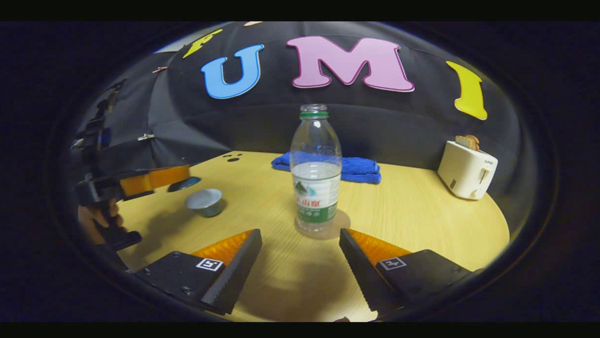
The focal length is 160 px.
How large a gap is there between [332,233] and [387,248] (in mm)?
141

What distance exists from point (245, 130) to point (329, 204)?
0.546m

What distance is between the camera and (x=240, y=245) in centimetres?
10.5

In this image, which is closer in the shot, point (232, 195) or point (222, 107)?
point (232, 195)

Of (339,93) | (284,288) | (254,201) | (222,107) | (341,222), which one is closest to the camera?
(284,288)

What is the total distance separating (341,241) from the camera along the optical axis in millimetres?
135

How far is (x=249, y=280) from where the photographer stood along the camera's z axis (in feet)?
0.463

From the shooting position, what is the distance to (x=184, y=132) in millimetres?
601

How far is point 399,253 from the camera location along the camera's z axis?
0.080 meters

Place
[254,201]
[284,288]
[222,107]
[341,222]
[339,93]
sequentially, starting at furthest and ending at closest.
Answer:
[222,107]
[339,93]
[254,201]
[341,222]
[284,288]

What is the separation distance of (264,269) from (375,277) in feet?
0.503

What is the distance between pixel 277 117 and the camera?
1.742 ft

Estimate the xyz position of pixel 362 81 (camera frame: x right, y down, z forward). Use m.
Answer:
(0.177, -0.289, 0.358)

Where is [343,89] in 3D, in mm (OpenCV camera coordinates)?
(128, -269, 394)

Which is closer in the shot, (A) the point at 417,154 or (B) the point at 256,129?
(A) the point at 417,154

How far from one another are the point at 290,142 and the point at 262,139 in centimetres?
12.7

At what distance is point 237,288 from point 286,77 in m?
0.550

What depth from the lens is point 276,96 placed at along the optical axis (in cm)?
47.7

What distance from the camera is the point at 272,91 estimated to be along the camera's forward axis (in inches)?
18.33

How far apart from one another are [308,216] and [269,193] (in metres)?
0.170

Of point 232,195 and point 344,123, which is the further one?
point 344,123

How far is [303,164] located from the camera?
0.177 meters

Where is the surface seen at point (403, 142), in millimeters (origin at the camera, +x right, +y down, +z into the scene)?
(332, -102, 417)
